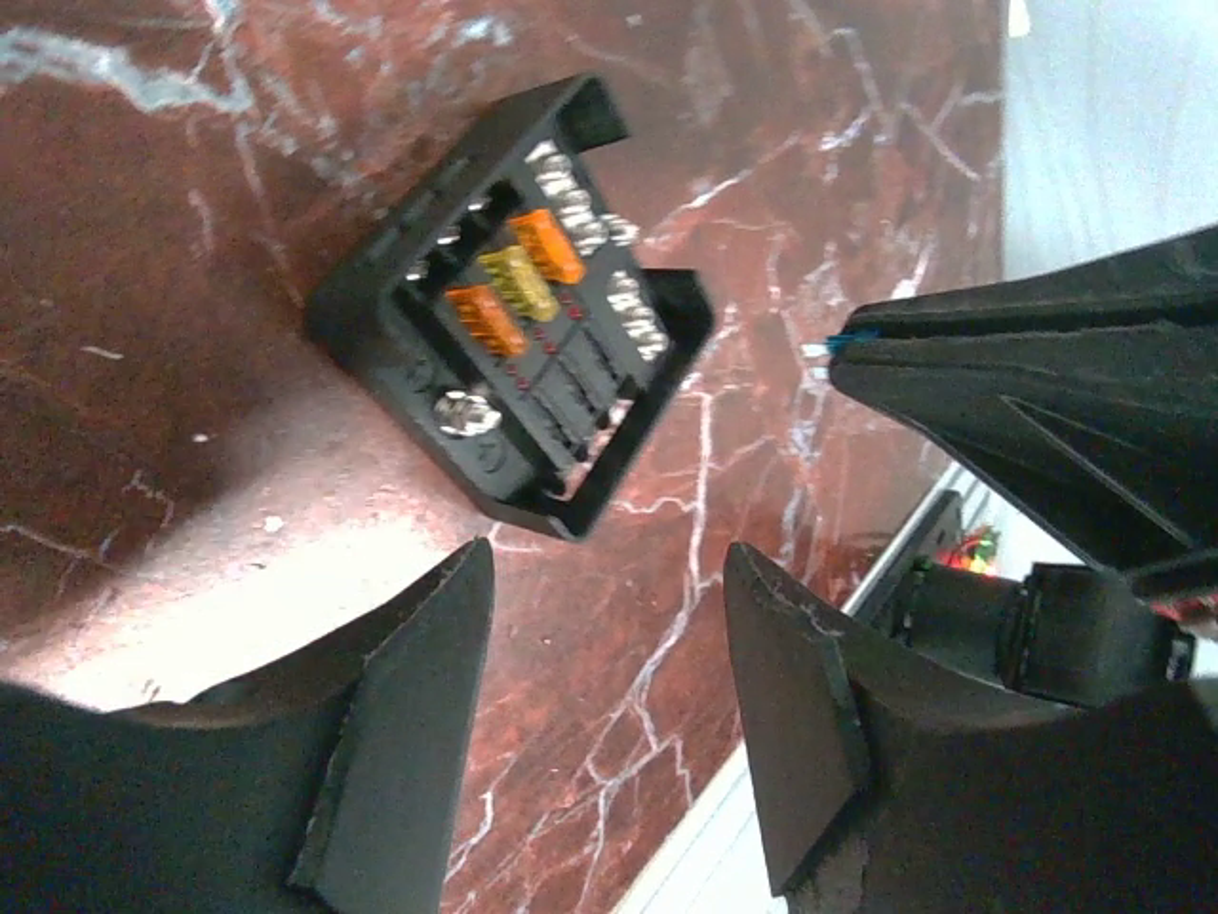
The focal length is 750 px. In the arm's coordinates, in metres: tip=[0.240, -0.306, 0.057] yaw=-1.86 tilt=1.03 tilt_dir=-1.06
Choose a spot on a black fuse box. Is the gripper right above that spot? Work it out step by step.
Black fuse box: at (497, 313)
Spot straight below the gripper: (403, 496)
Error right in the picture ≈ 0.006 m
Error up in the picture ≈ 0.046 m
Picture right, in the arm's axes = (cos(yaw), sin(yaw)) = (cos(-1.86), sin(-1.86)) = (-0.285, -0.958)
Picture up, in the arm's axes = (-sin(yaw), cos(yaw)) = (0.958, -0.285)
Move = error right * picture right + error up * picture up = 0.006 * (-0.285, -0.958) + 0.046 * (0.958, -0.285) = (0.042, -0.019) m
New position = tip + move = (0.240, -0.306) + (0.042, -0.019) = (0.282, -0.325) m
Distance to move = sqrt(0.042^2 + (-0.019)^2) = 0.046 m
Lined up (within 0.02 m)? 0.046 >= 0.02, so no
